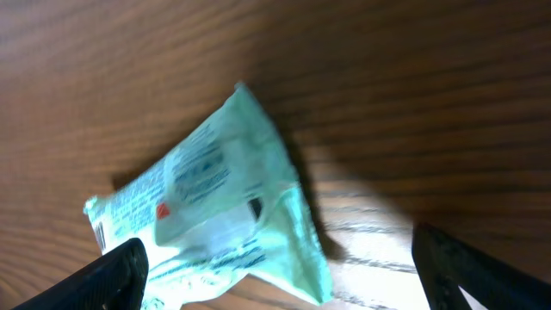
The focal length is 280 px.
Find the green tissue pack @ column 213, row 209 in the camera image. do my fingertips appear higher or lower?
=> Lower
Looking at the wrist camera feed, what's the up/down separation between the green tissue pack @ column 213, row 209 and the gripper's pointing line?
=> 0.011m up
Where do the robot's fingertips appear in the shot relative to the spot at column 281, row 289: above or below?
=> Above
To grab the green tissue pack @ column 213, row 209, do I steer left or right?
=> Left
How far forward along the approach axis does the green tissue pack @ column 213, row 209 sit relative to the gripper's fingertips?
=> About 0.012m
